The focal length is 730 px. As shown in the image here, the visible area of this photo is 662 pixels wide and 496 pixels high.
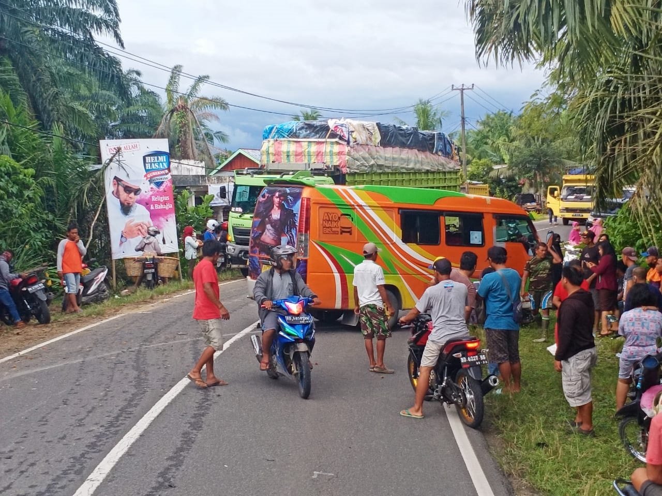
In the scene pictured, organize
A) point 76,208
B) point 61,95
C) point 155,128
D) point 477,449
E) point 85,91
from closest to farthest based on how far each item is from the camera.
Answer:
point 477,449
point 76,208
point 61,95
point 85,91
point 155,128

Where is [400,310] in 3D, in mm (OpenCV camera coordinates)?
(1283, 1167, 13602)

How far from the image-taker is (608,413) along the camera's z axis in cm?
776

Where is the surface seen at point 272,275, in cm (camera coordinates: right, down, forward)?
(-69, 33, 874)

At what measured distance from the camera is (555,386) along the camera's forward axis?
890 centimetres

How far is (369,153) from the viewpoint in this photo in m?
20.5

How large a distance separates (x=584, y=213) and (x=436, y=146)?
1579 centimetres

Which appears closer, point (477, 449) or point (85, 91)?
point (477, 449)

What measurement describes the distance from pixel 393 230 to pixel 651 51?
6131mm

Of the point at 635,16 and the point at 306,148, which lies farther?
the point at 306,148

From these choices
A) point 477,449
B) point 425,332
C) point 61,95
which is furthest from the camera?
point 61,95

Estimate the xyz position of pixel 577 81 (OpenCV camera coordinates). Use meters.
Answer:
(3.11, -2.10, 9.23)

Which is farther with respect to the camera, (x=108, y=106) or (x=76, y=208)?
(x=108, y=106)

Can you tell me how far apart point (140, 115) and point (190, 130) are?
46.3 feet

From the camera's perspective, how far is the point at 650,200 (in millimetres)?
6953

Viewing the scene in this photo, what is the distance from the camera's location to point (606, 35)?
7066mm

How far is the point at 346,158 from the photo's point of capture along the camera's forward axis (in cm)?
1995

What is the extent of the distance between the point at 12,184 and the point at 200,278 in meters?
9.66

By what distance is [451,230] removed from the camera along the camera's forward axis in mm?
13727

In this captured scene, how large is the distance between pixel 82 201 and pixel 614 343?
12820 millimetres

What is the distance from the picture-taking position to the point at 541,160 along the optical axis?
5097 centimetres

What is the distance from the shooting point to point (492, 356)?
27.2 ft

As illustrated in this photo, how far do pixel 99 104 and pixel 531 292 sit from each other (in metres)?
32.9
